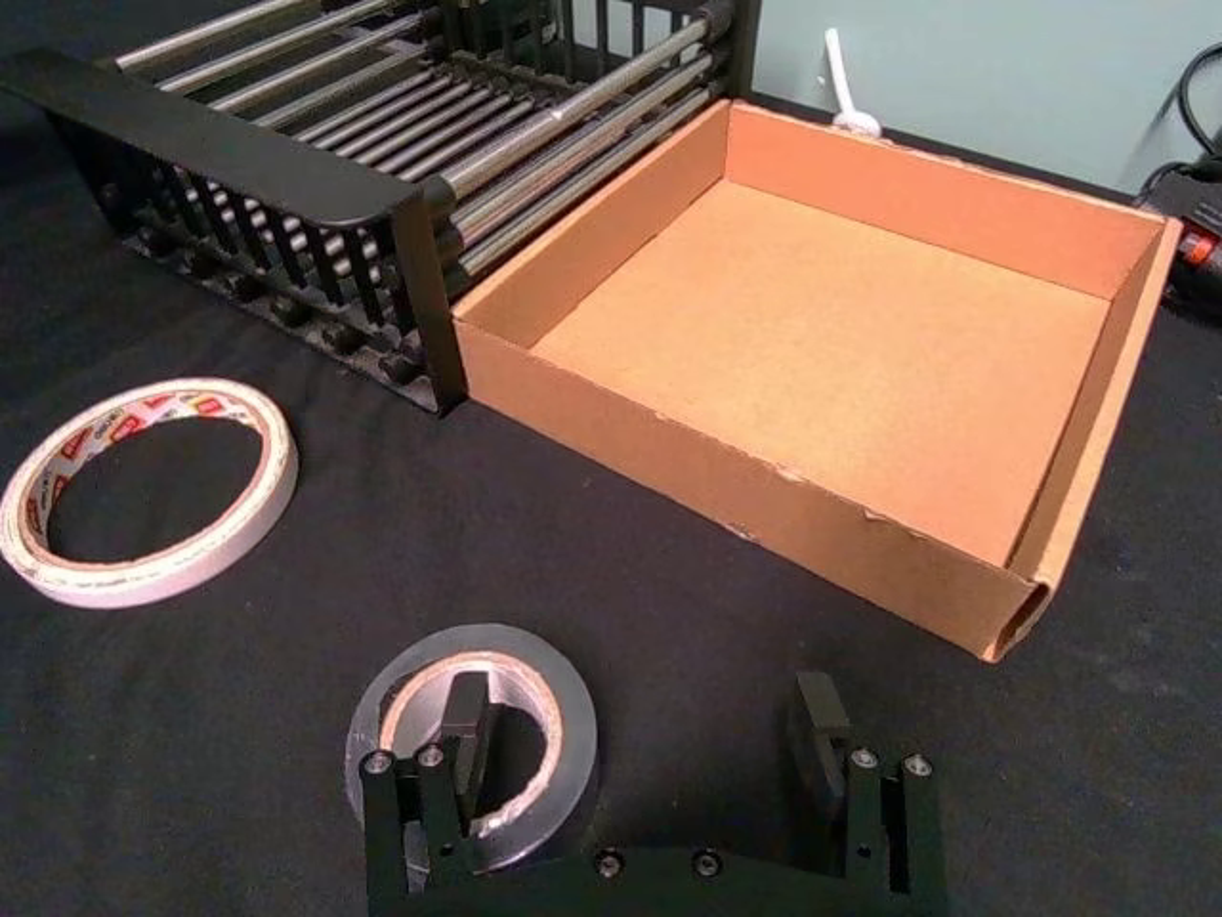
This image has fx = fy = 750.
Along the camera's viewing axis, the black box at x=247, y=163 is 229 millimeters out.
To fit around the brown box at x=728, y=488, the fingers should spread 199 millimeters.
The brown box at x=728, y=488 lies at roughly 229 millimeters from the camera.
